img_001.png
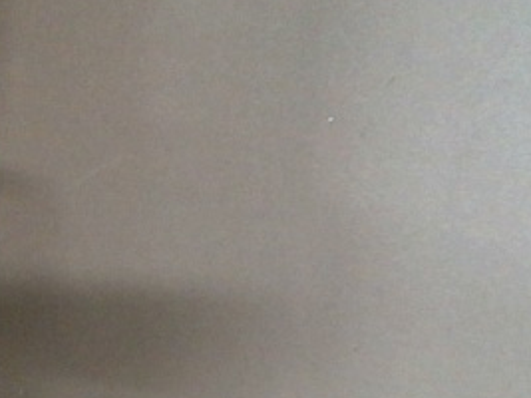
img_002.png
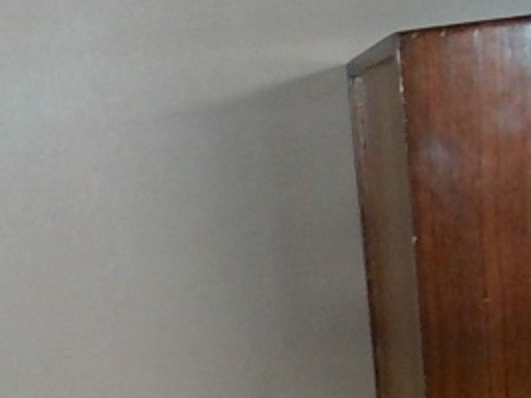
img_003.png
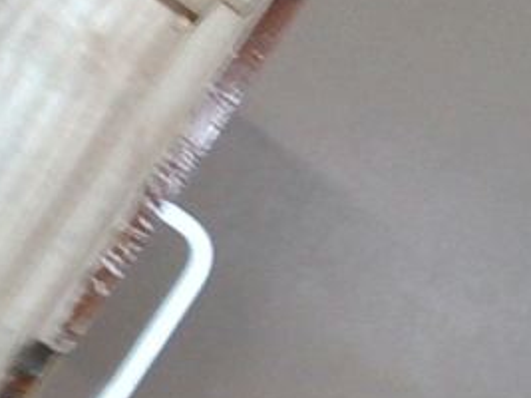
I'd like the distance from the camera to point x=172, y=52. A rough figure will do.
30 centimetres
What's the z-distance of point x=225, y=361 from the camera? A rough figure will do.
44 centimetres
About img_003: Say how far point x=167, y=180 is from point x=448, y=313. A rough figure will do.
28 centimetres
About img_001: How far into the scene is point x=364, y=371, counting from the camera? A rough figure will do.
27 centimetres
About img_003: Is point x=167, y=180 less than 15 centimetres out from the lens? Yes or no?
no
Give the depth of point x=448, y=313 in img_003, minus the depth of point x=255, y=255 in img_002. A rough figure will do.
-17 centimetres
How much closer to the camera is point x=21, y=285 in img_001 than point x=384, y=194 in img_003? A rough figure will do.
18 centimetres
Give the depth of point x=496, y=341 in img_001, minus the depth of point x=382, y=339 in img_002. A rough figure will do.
-34 centimetres
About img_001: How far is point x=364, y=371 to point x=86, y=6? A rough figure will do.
16 centimetres
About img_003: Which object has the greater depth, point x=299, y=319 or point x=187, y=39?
point x=299, y=319
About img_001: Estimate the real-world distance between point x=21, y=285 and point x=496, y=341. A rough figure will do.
17 centimetres
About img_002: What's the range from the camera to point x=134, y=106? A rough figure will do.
64 centimetres
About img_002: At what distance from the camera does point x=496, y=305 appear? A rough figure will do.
44 centimetres
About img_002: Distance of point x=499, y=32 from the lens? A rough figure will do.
43 centimetres
